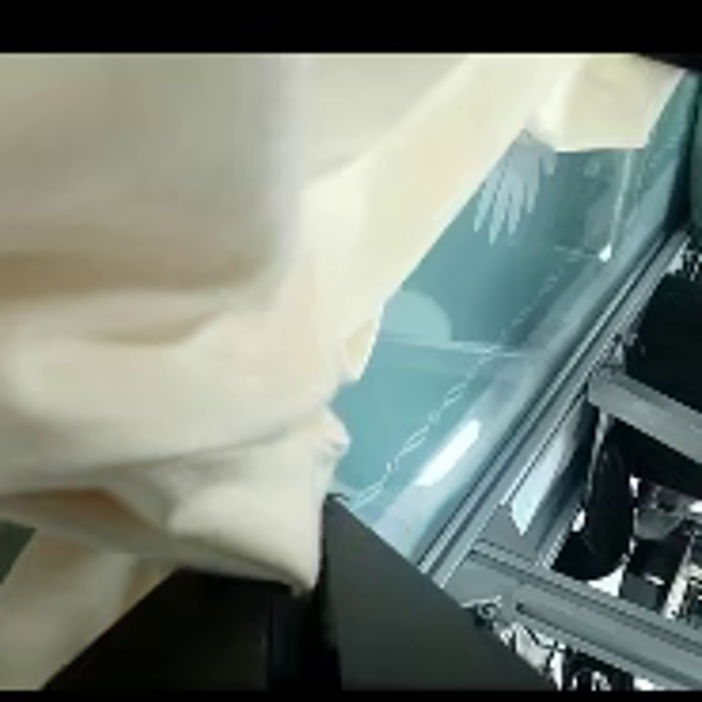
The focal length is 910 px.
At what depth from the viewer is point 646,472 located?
61.0 cm

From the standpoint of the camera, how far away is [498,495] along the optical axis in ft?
1.47

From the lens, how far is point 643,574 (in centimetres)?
65.9

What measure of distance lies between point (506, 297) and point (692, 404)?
213 millimetres

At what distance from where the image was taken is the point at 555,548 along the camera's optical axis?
609mm

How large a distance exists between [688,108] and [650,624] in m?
0.34

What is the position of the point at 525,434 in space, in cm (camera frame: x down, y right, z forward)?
(4.3, 9.0, 47.5)

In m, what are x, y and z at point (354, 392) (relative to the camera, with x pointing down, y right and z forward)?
(0.013, 0.001, 0.287)

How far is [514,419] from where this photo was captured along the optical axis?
46.0 centimetres

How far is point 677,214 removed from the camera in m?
0.68

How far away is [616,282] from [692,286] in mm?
67

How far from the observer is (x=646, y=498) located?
635 mm

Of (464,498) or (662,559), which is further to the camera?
(662,559)

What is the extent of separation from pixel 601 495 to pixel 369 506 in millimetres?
339

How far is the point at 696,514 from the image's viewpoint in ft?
2.06

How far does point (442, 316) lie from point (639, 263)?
0.32 metres

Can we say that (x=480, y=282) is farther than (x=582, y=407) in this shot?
No

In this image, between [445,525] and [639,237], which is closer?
[445,525]

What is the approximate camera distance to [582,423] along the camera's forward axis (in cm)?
56.3

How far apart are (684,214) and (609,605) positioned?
0.38 metres

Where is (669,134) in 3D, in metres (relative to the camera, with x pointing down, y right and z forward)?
(-0.134, 0.197, 0.577)
